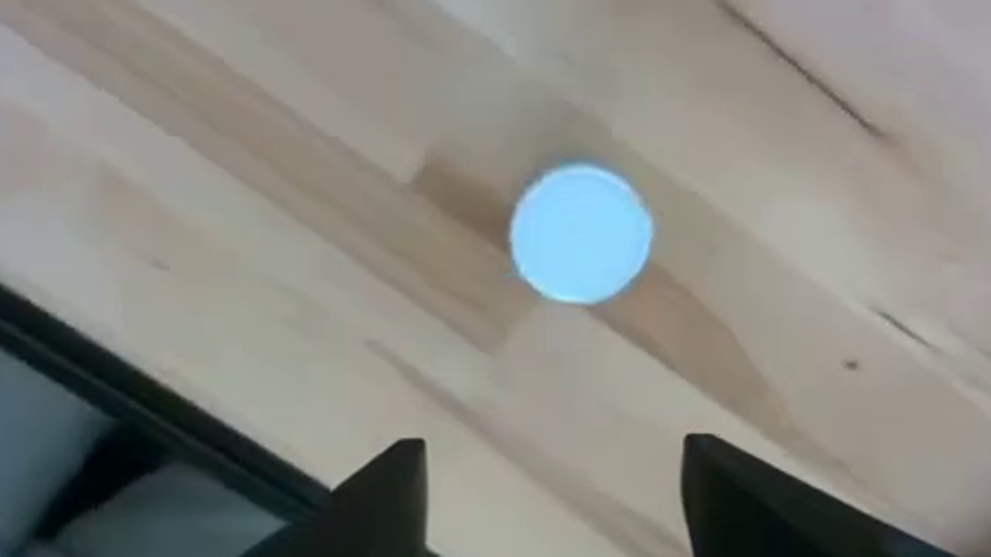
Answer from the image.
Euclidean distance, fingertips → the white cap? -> About 5.3 centimetres.
